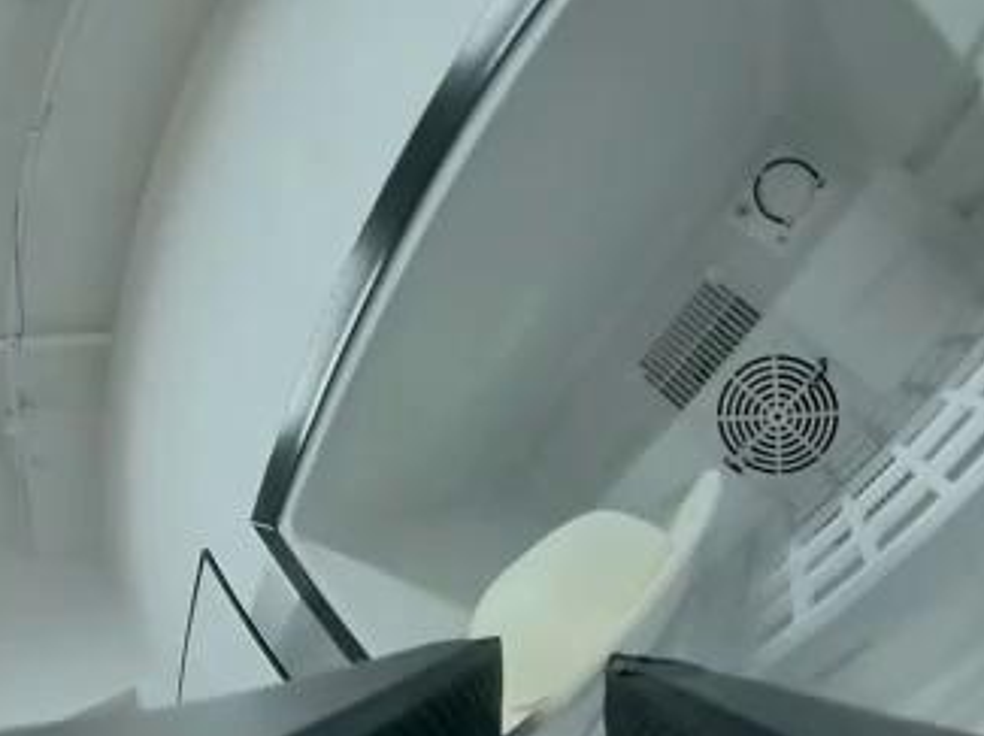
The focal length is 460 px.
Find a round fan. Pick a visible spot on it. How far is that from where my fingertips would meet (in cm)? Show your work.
Where the fingertips would meet: pixel (522, 639), depth ≈ 10.7 cm
Round fan: pixel (779, 413), depth ≈ 28.2 cm
Ahead = object depth - fingertip depth = 28.2 - 10.7 = 17.5 cm
Right of the fingertips ≈ 15.7 cm
Down from the fingertips ≈ -6.0 cm
Total distance = √(ahead² + right² + down²) = √(17.5² + 15.7² + (-6.0)²) = 24.3 cm
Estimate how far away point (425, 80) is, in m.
0.684
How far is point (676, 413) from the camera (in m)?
0.318
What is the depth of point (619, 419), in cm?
33.7
